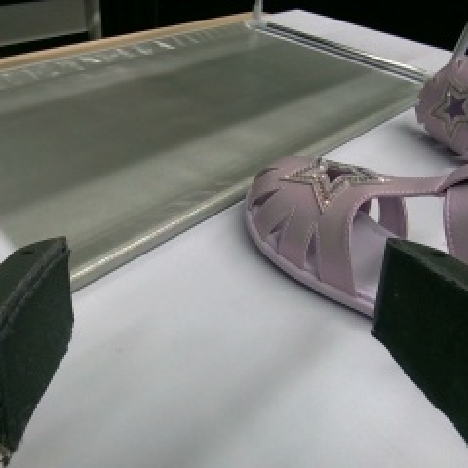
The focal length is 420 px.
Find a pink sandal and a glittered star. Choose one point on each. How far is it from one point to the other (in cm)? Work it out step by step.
Pink sandal: pixel (316, 234), depth ~ 19.9 cm
Glittered star: pixel (455, 112), depth ~ 30.1 cm
Gap across the image ~ 15.8 cm
Depth gap = 30.1 - 19.9 = 10.2 cm
Straight-line distance = sqrt(gap across the image**2 + depth gap**2) = sqrt(15.8**2 + 10.2**2) = 18.8 cm
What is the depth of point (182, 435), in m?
0.153
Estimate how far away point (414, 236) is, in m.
0.244
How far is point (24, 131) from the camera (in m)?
0.317
